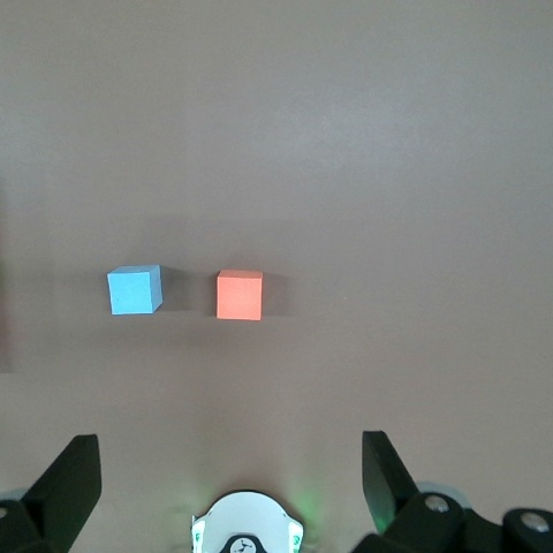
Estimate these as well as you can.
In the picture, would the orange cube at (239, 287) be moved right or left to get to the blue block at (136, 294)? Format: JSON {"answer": "left"}
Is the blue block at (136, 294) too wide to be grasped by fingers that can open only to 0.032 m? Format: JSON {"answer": true}
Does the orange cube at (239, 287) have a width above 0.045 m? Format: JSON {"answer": true}
